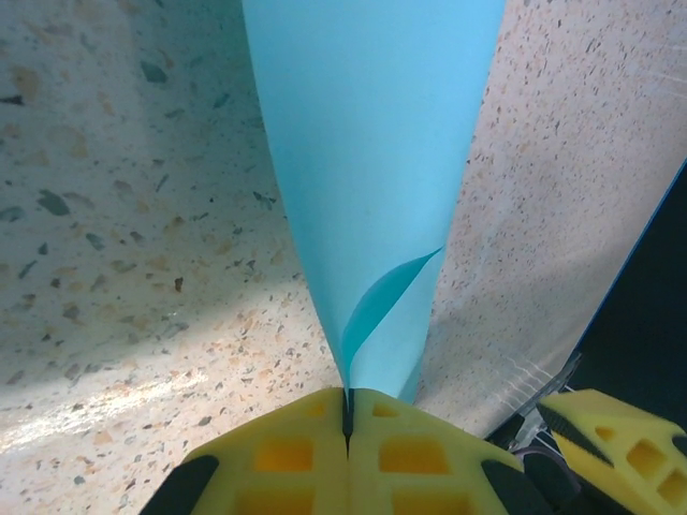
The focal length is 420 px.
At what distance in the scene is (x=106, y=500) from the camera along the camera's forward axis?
0.343 ft

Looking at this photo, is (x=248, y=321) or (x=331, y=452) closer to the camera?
(x=331, y=452)

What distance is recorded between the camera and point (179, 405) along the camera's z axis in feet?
0.351

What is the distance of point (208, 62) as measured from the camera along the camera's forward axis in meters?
0.073

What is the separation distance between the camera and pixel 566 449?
164 mm

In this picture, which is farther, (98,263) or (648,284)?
(648,284)

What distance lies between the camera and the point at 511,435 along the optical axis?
46.8 cm

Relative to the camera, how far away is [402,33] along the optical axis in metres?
0.097

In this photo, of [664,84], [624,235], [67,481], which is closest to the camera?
[67,481]

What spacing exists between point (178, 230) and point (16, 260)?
0.027m

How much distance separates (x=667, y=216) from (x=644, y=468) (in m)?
0.506

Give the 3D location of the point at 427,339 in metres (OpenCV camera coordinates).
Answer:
(0.040, 0.039, 0.197)

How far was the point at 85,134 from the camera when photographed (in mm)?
65

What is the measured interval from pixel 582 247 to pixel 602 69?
169 millimetres

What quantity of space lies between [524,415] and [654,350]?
0.209m

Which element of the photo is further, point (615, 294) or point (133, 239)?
point (615, 294)

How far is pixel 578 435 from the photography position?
146mm

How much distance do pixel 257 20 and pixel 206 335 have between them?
0.070 meters

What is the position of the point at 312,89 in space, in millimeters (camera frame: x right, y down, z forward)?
(-6, -35, 88)

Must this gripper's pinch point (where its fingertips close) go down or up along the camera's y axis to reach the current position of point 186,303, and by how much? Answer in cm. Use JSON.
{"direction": "up", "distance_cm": 2.4}

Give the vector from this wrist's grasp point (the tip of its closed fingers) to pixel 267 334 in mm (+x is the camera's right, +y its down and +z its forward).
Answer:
(-22, -13, 24)

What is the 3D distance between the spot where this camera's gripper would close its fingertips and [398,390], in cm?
10.5

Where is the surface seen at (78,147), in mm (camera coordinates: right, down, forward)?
(-42, -17, 65)

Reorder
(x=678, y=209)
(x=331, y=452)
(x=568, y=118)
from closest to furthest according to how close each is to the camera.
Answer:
(x=331, y=452) < (x=568, y=118) < (x=678, y=209)

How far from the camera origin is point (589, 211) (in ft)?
0.945

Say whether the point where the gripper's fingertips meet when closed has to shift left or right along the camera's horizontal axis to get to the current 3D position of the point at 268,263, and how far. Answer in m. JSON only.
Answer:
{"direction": "left", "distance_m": 0.020}

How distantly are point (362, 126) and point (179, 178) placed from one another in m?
0.045
